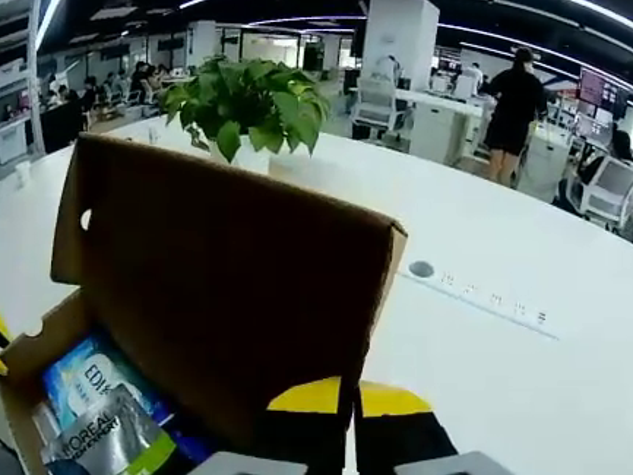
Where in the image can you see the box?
[32, 440]

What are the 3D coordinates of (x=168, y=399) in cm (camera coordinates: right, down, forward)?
(-12.2, 12.8, 20.2)

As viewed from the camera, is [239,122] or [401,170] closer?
[239,122]

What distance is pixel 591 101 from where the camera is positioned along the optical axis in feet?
5.996

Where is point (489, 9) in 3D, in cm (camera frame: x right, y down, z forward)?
(282.7, -400.8, 359.1)

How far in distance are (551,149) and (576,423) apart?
9.413 ft

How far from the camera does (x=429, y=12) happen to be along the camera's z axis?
164.24 inches

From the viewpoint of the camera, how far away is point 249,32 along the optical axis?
5510mm

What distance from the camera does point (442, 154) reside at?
2.855 metres

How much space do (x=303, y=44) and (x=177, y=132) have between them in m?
5.554

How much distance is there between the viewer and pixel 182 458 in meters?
0.163

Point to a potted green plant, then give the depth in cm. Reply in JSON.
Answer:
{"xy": [244, 111], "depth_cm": 56.0}

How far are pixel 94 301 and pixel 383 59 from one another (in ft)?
18.758

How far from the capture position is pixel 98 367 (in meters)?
0.238

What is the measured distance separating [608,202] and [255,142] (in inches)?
101.85

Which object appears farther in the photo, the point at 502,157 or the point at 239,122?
the point at 502,157

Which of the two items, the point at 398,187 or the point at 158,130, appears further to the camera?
the point at 158,130

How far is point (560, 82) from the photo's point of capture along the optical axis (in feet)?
12.849

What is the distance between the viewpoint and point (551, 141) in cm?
211.0
